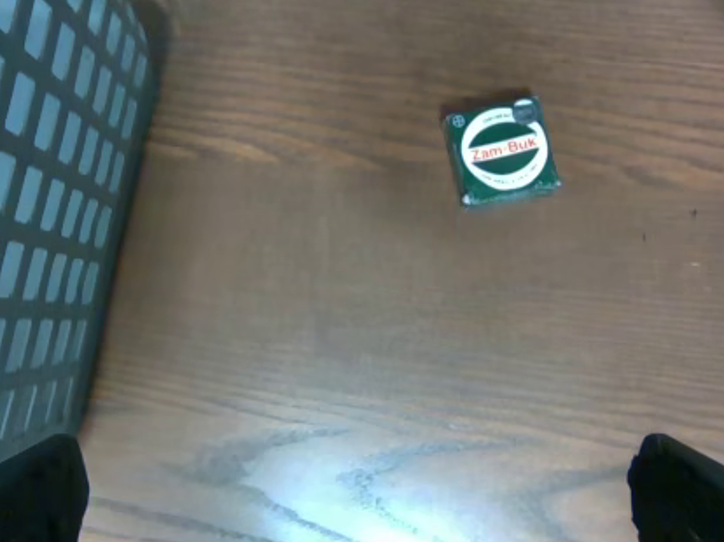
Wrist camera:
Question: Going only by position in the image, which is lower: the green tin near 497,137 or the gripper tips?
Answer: the gripper tips

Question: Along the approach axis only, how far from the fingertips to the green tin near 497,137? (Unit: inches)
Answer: 12.0

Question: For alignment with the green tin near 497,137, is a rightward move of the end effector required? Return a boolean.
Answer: true

